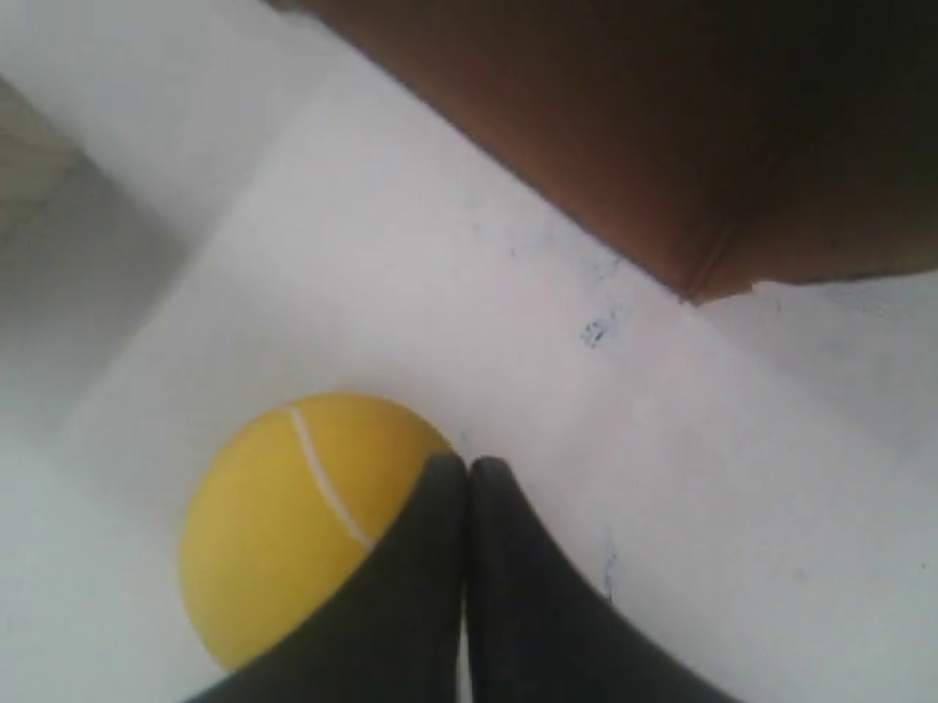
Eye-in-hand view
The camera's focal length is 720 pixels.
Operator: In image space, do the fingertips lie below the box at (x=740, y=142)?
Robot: Yes.
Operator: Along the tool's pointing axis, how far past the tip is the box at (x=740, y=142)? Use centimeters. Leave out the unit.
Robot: 10.7
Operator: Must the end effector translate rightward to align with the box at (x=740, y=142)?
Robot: Yes.
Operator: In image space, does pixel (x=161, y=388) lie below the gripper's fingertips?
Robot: No.
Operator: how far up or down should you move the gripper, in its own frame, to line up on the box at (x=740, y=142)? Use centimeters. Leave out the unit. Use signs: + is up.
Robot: 4.8
